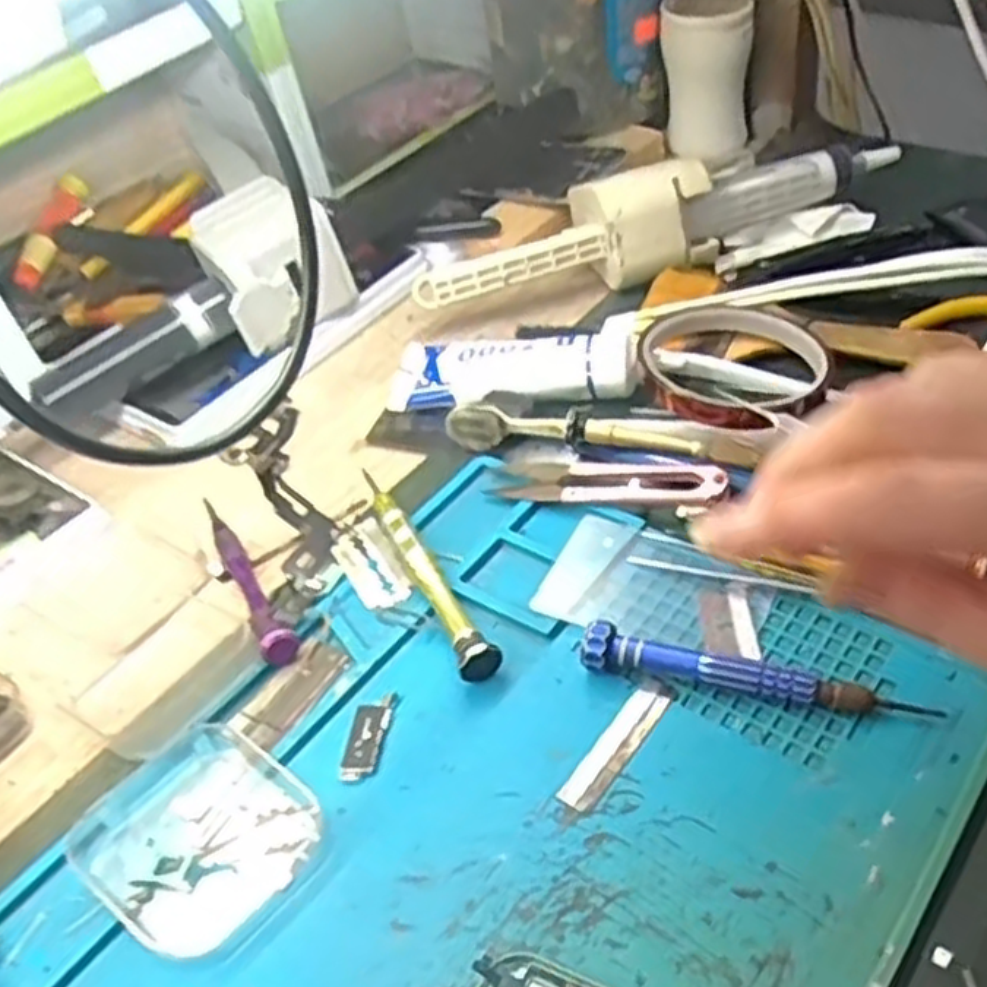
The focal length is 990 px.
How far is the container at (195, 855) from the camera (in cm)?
32.0
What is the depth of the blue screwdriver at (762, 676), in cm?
34.7
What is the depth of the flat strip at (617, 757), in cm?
34.0
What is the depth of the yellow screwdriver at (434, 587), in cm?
39.0
